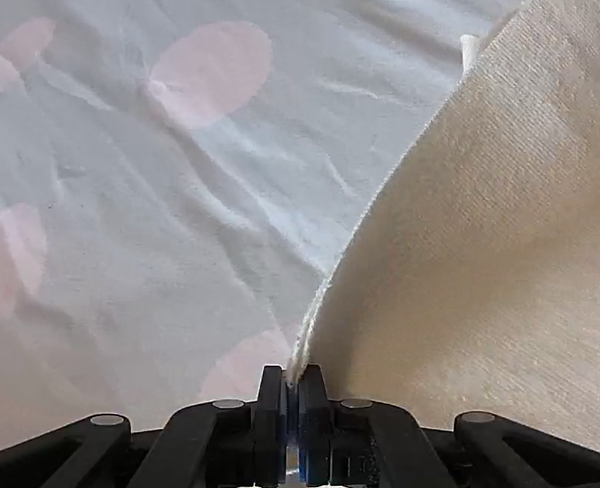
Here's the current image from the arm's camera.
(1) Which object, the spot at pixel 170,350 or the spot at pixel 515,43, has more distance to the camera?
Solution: the spot at pixel 170,350
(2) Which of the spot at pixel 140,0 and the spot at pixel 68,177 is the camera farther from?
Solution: the spot at pixel 140,0
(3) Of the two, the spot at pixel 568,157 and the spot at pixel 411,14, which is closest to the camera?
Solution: the spot at pixel 568,157
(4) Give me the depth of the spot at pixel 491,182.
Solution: 0.158 m
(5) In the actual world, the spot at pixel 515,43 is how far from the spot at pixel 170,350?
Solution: 0.167 m
